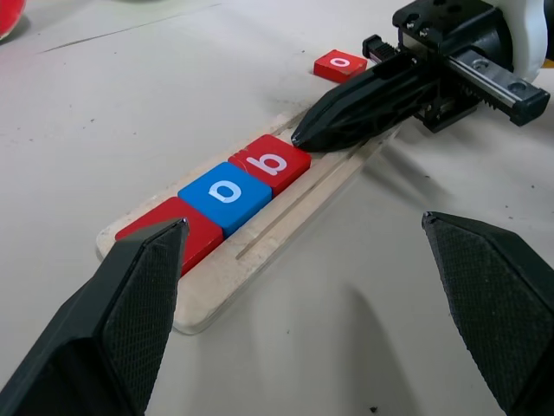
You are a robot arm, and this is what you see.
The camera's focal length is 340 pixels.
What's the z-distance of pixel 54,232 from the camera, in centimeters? 13.6 centimeters
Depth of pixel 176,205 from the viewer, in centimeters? 14.0 centimeters
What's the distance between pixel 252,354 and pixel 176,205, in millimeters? 66 millimeters
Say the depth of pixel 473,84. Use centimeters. 14.8 centimeters
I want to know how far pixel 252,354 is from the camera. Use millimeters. 109 millimeters
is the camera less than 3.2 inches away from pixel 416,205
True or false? false
